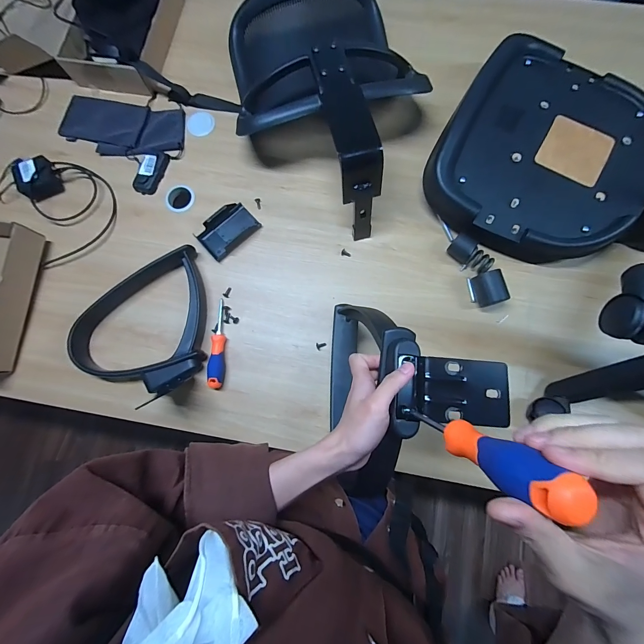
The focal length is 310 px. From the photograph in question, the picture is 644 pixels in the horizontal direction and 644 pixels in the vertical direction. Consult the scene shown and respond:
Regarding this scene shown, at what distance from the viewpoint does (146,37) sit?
73.8 centimetres

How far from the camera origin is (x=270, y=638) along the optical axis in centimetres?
19.4

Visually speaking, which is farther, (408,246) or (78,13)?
(78,13)

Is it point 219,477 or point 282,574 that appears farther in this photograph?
point 219,477

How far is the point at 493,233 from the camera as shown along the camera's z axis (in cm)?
62.9

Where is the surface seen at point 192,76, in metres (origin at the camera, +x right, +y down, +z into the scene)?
(-0.332, -0.629, 0.797)

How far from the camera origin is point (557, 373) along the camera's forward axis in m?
0.620

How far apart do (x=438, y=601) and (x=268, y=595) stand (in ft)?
0.887

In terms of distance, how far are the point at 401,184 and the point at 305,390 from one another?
1.627ft

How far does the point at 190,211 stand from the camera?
738 mm

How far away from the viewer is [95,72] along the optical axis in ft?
2.529

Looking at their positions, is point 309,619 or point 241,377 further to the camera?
point 241,377

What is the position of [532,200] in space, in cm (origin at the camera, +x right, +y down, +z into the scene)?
(42.5, -24.5, 62.5)

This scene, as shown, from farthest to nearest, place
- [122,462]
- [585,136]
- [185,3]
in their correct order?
[185,3] → [585,136] → [122,462]

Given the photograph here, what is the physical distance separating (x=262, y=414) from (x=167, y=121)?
0.740 metres

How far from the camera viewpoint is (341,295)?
0.669 metres

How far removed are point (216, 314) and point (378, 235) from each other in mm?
397

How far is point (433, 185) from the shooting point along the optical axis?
0.644 m

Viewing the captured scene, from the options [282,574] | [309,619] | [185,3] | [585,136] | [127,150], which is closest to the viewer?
[309,619]

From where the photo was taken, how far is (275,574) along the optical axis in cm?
24.4

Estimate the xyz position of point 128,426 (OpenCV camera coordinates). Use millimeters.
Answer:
(-910, 493, 1461)

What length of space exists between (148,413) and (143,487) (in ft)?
1.218

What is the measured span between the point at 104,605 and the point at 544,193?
0.849 meters
